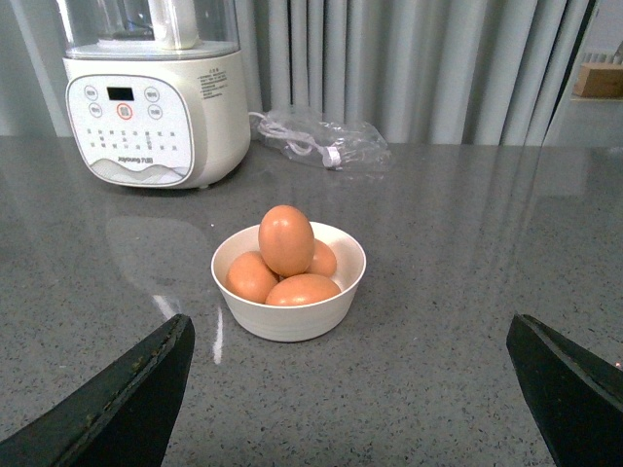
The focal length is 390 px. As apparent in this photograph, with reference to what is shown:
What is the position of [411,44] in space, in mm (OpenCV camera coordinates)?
(163, -321, 635)

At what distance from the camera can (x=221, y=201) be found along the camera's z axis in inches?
19.68

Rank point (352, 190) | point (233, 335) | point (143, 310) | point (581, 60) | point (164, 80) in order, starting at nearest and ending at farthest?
point (233, 335) → point (143, 310) → point (164, 80) → point (352, 190) → point (581, 60)

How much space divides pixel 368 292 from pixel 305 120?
41.8cm

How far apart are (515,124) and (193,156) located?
577 millimetres

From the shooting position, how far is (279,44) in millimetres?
641

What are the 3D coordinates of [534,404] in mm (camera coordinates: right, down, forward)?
(52, 39, 90)

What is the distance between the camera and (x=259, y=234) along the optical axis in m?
0.289

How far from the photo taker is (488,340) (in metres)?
0.292

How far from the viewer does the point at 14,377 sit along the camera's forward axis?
0.262 m

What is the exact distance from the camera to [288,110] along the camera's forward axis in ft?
2.274

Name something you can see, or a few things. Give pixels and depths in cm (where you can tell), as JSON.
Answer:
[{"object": "white bowl", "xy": [289, 322], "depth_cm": 26.8}, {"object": "cable", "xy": [332, 156]}]

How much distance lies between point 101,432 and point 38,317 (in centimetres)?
31.1

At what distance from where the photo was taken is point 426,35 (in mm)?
644

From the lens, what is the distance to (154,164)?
47.0 cm

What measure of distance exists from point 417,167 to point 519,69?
261 mm

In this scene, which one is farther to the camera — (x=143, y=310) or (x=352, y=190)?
(x=352, y=190)

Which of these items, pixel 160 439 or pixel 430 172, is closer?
pixel 160 439
